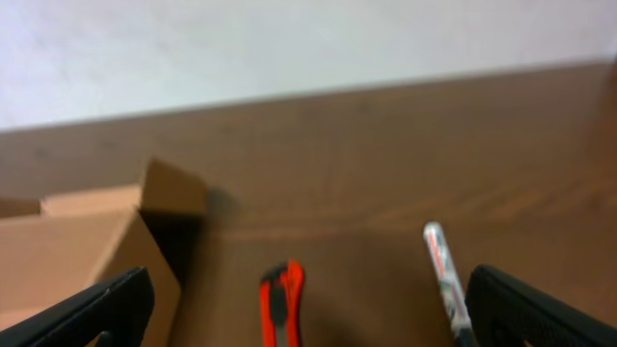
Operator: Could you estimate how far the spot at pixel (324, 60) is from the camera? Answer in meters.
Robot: About 0.566 meters.
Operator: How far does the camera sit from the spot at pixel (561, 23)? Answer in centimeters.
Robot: Looks like 55.5 centimeters.
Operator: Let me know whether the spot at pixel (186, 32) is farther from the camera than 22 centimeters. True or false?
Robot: True.
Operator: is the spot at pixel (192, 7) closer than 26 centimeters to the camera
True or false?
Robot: False.
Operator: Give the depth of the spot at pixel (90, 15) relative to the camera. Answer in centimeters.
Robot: 50.4 centimeters.
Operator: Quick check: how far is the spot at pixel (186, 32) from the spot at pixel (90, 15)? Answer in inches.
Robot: approx 5.8 inches
